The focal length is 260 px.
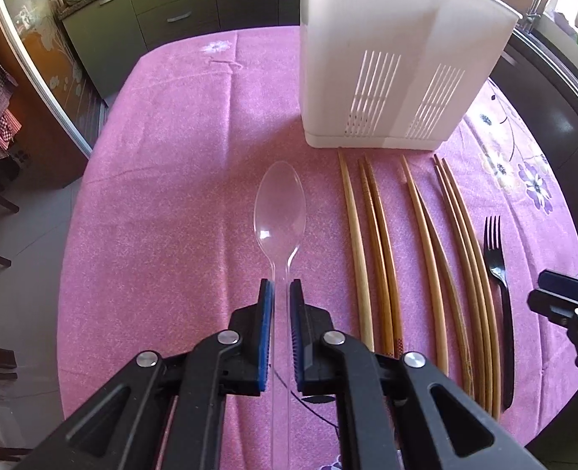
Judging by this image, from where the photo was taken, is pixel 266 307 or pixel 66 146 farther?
pixel 66 146

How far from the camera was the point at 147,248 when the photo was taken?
16.9cm

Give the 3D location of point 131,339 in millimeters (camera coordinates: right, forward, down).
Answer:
(-107, 144, 73)

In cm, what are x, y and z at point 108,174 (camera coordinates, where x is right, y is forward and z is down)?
(-16.8, 19.4, -5.5)

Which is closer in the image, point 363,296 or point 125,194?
point 363,296

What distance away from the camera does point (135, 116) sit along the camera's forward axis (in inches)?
8.83

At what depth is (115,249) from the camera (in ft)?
0.548

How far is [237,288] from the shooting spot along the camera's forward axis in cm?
16.0

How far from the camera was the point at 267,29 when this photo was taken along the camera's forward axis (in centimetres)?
30.0

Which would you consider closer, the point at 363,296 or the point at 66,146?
the point at 363,296

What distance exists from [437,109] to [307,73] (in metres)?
0.103

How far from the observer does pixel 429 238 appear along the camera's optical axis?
0.559 feet

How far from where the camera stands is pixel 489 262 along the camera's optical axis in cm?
16.6

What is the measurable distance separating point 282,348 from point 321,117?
0.153 meters

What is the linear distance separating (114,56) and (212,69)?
1441 millimetres

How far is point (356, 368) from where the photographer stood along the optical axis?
0.063 metres

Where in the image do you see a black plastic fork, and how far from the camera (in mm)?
(499, 277), 159 mm

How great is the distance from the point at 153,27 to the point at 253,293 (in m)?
1.631

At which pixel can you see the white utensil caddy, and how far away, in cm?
[391,54], 11.5 cm

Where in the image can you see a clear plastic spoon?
(279,210)
